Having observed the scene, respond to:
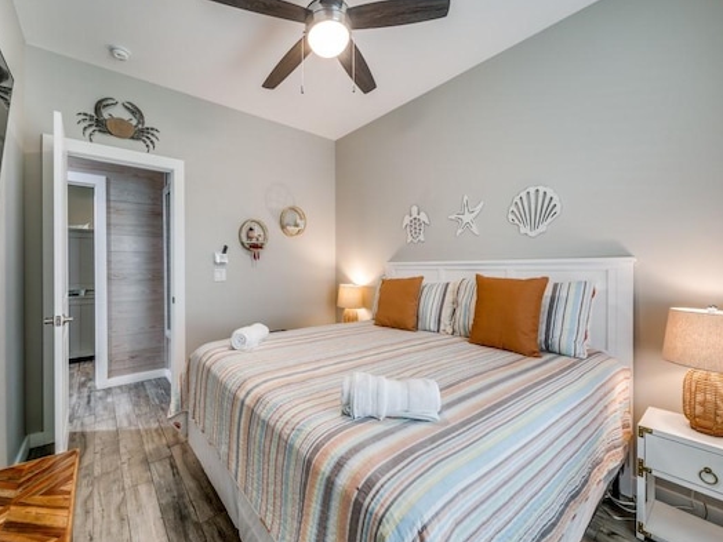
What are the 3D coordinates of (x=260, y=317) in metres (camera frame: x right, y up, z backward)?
(-1.07, -0.49, -3.35)

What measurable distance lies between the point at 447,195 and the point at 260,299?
2.07 meters

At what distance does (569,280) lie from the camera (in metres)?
2.22

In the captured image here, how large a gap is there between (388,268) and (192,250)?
1874 millimetres

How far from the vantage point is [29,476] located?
104 cm

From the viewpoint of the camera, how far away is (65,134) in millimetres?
2258

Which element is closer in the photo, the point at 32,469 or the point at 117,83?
the point at 32,469

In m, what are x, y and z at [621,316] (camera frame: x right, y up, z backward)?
(1.47, -0.26, -2.03)

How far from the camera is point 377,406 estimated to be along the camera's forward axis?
1031 millimetres

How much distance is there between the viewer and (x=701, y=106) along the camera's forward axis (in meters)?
1.82

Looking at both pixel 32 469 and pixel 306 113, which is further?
pixel 306 113

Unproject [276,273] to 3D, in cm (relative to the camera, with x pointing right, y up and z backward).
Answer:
(-93, -3, -349)

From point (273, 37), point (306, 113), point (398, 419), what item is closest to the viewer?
point (398, 419)

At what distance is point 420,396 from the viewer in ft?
3.46

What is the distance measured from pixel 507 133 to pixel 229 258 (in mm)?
2585

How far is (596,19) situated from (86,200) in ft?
18.9

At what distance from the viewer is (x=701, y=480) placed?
1.54m

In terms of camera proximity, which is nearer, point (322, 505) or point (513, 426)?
point (322, 505)

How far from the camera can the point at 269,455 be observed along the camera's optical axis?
1083mm

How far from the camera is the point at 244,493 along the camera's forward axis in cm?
125

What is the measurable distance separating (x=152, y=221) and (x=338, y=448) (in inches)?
152

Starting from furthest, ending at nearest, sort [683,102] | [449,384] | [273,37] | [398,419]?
[273,37] > [683,102] > [449,384] > [398,419]

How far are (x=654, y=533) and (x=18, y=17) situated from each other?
4.48 meters
